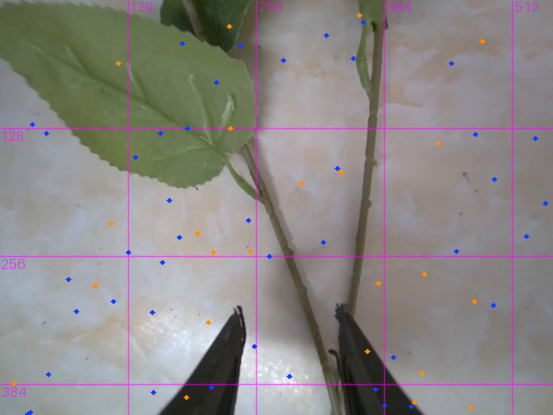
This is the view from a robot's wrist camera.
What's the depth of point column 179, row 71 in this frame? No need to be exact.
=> The distance from the camera to point column 179, row 71 is 9 cm.
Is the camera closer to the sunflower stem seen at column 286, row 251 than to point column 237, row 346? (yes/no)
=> no
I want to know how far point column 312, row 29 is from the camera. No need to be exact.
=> Point column 312, row 29 is at a depth of 11 cm.
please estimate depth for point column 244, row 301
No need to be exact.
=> From the lens, point column 244, row 301 is about 12 cm away.
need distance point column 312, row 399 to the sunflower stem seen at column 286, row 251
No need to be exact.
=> From point column 312, row 399 to the sunflower stem seen at column 286, row 251 it is 7 cm.
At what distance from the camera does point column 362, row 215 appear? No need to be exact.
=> The depth of point column 362, row 215 is 11 cm.
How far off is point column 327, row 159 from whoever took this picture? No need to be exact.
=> The camera is separated from point column 327, row 159 by 11 cm.
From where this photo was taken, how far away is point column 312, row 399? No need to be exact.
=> As far as I can tell, point column 312, row 399 is 11 cm from the camera.
